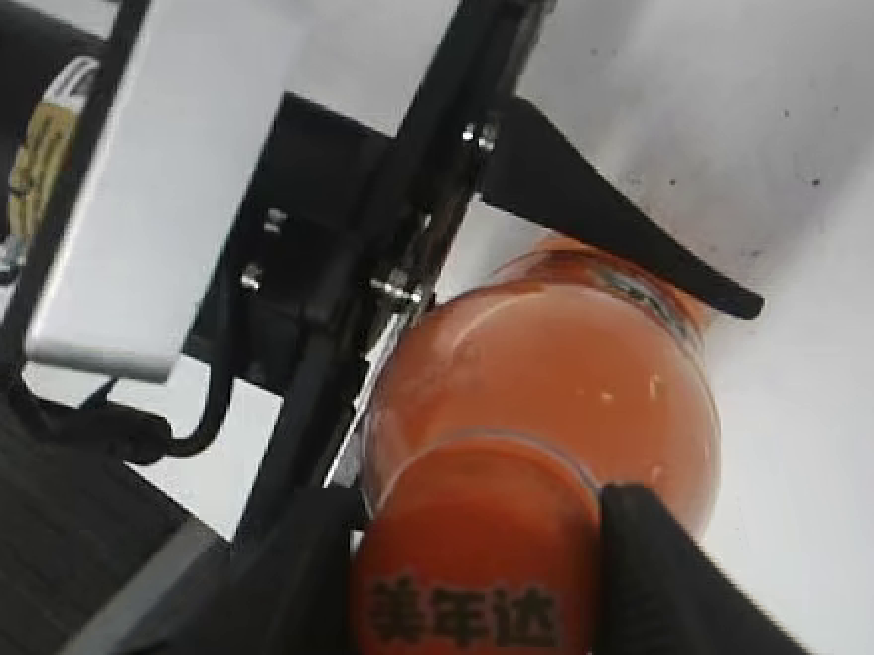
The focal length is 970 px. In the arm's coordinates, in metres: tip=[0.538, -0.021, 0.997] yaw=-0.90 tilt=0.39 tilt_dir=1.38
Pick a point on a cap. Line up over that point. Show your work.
Cap: pixel (475, 604)
Where the gripper would land: (480, 561)
Error right in the picture ≈ 0.004 m
Error up in the picture ≈ 0.002 m
Picture right, in the arm's axes = (cos(yaw), sin(yaw)) = (cos(-0.90), sin(-0.90)) = (0.622, -0.783)
Picture up, in the arm's axes = (-sin(yaw), cos(yaw)) = (0.783, 0.622)
Move = error right · picture right + error up · picture up = 0.004 · (0.622, -0.783) + 0.002 · (0.783, 0.622) = (0.004, -0.002) m
New position = tip + move = (0.538, -0.021) + (0.004, -0.002) = (0.542, -0.023) m
Length of the move = √(0.004² + (-0.002)²) = 0.004 m
Lined up already (within 0.02 m)? 0.004 < 0.02, so yes
